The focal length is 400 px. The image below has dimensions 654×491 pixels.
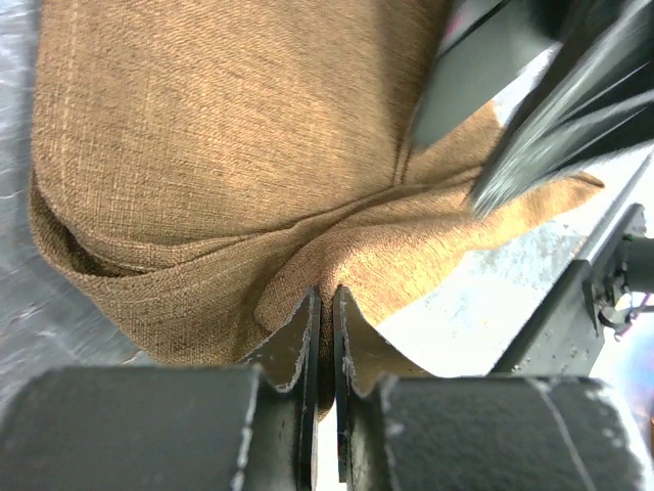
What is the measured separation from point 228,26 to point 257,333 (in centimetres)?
11.5

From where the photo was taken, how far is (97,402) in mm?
33

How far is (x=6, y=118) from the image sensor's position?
0.108 meters

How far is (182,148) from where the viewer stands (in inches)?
5.38

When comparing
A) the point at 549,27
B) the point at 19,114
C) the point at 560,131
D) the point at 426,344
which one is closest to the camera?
the point at 19,114

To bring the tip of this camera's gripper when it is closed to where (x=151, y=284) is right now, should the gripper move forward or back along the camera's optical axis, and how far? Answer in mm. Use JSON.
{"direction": "back", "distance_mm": 22}

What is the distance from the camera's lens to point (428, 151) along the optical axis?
0.689ft

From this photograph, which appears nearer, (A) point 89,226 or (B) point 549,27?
(A) point 89,226

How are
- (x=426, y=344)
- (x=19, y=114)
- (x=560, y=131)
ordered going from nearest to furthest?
(x=19, y=114) < (x=560, y=131) < (x=426, y=344)

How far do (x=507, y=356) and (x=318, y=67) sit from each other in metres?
0.250

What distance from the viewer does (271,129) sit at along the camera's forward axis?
15.9cm

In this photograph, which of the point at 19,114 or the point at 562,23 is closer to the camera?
the point at 19,114

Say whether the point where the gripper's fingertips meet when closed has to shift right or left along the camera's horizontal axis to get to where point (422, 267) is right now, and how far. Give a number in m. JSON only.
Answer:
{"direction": "right", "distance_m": 0.043}

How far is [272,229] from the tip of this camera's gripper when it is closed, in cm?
3.7

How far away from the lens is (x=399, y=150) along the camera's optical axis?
0.661 ft

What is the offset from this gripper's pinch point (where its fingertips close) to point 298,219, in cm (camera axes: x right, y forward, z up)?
(-1.3, 2.1, 3.0)

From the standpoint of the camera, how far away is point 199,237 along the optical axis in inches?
5.67

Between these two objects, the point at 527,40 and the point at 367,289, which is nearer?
the point at 367,289

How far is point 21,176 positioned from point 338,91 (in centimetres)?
12.3

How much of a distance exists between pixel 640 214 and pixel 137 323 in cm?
57.6

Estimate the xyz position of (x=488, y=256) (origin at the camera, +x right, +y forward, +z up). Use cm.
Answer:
(10.8, 27.8, -0.6)

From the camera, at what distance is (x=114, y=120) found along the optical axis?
0.401ft

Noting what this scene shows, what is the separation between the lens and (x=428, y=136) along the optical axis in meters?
0.205

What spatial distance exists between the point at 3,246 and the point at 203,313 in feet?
0.199

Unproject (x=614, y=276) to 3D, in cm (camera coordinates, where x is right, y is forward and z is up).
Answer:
(30.3, 42.6, -3.2)

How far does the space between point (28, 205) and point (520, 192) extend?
172 mm

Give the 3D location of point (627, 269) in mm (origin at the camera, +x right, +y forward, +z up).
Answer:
(320, 430, -24)
